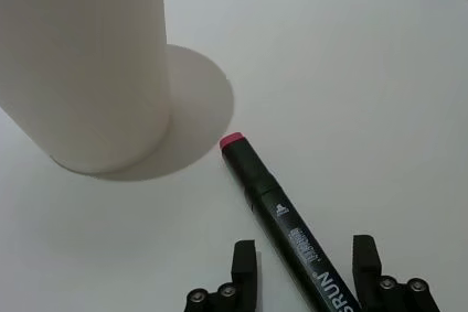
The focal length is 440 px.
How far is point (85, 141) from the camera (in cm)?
17.8
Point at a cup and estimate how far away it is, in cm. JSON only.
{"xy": [55, 33], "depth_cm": 12.7}
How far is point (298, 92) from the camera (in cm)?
24.6
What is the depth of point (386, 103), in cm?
24.4
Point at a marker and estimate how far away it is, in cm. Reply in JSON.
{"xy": [286, 226], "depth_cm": 18.0}
